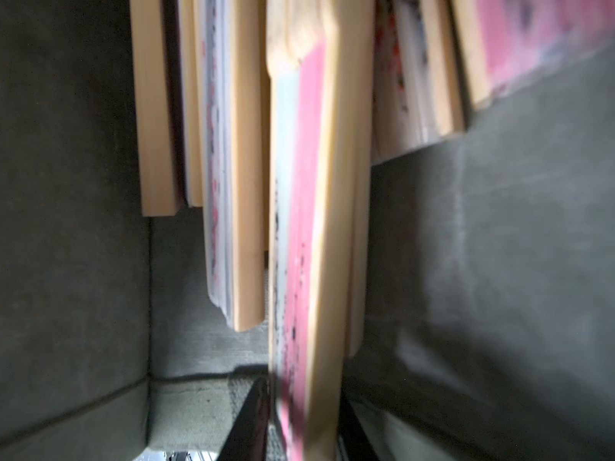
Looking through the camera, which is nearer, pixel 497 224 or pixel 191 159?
pixel 497 224

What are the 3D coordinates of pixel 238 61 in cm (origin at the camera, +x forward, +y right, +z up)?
(6.7, -1.8, 4.1)

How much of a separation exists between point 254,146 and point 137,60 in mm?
61

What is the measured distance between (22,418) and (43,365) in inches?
0.53

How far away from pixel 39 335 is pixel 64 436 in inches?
1.30

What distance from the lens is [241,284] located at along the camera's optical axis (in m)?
0.076

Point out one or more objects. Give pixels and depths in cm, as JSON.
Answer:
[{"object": "pink black-speckled fan", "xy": [306, 239], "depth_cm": 6.0}]

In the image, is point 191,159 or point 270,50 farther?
point 191,159

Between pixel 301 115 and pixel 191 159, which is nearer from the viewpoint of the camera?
pixel 301 115

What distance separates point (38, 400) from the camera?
0.242 ft

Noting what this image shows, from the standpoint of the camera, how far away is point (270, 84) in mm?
70

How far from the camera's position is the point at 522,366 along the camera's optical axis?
0.174 ft

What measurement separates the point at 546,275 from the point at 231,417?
0.367 ft

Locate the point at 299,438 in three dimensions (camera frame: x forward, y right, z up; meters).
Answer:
(0.068, -0.002, -0.052)

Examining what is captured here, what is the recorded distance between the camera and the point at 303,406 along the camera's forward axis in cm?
6.6

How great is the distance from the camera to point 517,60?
4.7 cm

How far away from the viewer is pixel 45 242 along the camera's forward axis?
0.083 meters

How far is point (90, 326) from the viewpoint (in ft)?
0.304
